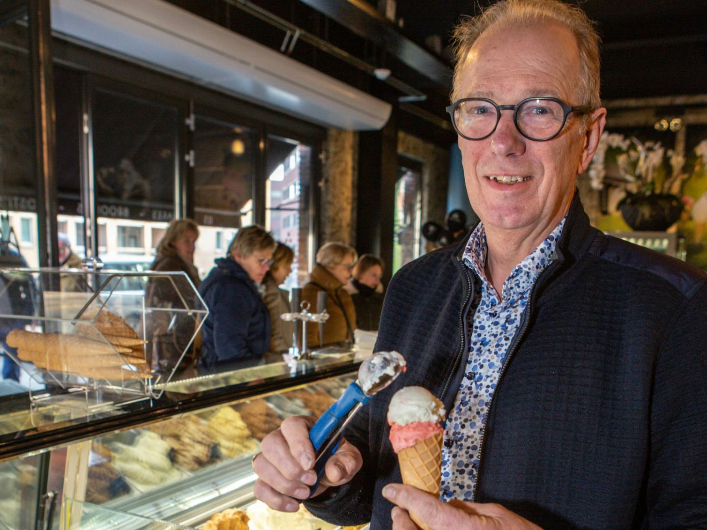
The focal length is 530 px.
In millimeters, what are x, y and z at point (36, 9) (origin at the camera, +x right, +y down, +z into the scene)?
(-1518, -1225, 2560)

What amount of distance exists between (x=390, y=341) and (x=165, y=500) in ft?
3.87

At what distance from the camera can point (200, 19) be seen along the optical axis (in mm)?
4245

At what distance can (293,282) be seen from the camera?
7998 mm

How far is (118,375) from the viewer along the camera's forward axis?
1741mm

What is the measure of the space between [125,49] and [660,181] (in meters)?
7.12

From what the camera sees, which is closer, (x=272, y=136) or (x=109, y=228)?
(x=109, y=228)

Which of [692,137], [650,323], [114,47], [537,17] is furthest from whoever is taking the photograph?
[692,137]

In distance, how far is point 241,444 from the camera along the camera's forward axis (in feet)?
7.39

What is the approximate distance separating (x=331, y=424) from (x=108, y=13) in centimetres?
368

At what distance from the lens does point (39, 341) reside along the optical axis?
5.58ft

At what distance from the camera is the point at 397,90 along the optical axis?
8.32 meters

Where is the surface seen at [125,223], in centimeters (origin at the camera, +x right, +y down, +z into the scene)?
(-229, -42, 538)

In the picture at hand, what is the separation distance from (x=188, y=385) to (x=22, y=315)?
587mm

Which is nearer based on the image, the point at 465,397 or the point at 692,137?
the point at 465,397

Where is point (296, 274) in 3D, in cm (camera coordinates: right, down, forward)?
(-85, 14, 804)

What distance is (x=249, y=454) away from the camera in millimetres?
2286

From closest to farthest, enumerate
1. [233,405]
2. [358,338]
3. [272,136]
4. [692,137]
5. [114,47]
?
1. [233,405]
2. [358,338]
3. [114,47]
4. [272,136]
5. [692,137]

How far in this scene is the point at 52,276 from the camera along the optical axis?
187 cm

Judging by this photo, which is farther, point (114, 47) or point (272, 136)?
point (272, 136)

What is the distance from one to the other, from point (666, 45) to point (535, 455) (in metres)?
7.67

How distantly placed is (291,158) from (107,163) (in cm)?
290

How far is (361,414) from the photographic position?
1294 millimetres
